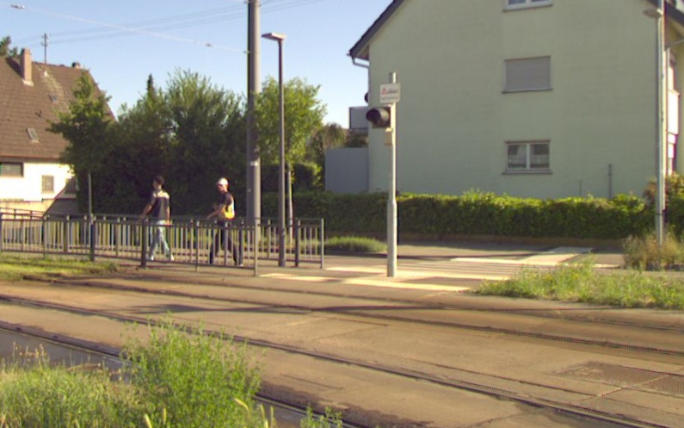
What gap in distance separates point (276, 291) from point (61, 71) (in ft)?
155

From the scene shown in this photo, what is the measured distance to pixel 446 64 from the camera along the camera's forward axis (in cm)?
3161

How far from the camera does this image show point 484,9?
1219 inches

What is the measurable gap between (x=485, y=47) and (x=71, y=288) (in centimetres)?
2108

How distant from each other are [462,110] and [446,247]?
784 cm

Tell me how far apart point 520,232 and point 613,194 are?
5677mm

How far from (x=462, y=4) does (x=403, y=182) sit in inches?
258

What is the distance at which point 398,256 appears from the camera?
74.3 ft

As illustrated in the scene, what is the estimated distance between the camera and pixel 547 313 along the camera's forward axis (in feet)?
35.9

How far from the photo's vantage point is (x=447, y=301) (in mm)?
11998

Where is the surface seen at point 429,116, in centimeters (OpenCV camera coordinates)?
(312, -345, 3194)

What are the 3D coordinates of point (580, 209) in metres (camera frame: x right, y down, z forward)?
(6.24, -0.14, 24.04)

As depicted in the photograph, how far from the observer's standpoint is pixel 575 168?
29748mm

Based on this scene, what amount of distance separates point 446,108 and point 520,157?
3.10 metres

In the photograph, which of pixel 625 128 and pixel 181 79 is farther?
pixel 181 79

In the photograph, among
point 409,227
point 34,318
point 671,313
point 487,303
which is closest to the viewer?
point 34,318

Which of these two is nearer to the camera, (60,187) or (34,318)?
(34,318)

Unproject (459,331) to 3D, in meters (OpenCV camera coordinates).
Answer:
(1.22, 1.21, 9.46)

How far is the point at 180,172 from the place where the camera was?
31.6 m

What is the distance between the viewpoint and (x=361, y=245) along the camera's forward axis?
76.5ft

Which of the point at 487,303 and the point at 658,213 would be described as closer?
the point at 487,303

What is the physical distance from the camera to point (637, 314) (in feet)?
35.6

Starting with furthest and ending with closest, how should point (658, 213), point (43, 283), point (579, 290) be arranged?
point (658, 213), point (43, 283), point (579, 290)
